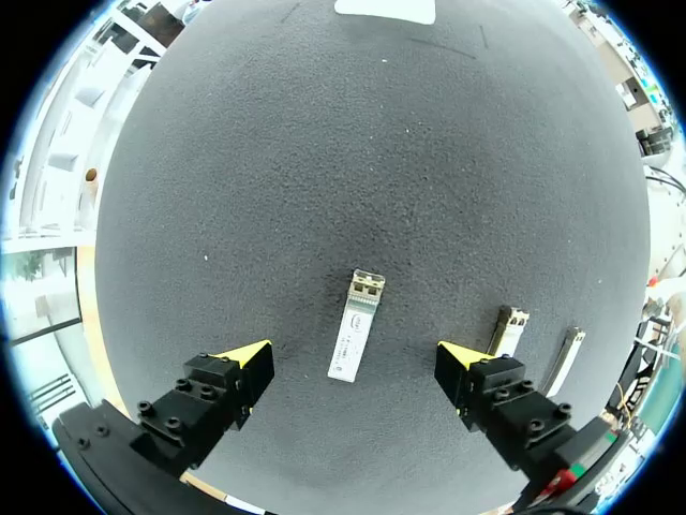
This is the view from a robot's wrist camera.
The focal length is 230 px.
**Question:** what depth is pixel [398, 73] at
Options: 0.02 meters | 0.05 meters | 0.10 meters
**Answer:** 0.10 meters

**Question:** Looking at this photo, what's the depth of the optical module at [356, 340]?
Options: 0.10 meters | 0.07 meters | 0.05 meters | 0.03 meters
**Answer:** 0.10 meters

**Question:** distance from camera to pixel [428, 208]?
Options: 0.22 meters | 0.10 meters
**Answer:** 0.10 meters

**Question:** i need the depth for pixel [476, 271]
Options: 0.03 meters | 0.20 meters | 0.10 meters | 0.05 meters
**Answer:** 0.10 meters

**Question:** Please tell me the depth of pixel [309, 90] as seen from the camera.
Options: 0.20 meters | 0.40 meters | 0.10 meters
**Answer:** 0.10 meters

